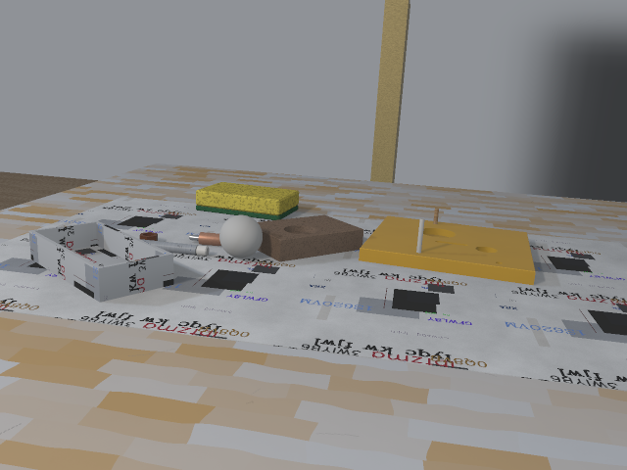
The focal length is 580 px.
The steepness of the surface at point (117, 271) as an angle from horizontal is 90 deg.
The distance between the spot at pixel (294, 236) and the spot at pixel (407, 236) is 13 cm.
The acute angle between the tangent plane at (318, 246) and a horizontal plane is 90 deg.
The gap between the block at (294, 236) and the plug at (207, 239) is 2 cm.
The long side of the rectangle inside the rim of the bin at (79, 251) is 12 cm.
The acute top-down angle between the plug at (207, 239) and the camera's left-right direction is 8 deg.
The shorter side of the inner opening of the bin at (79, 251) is 6 cm.
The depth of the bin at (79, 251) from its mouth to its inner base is 2 cm.
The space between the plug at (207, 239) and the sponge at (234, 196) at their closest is 12 cm.
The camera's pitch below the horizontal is 15 deg.
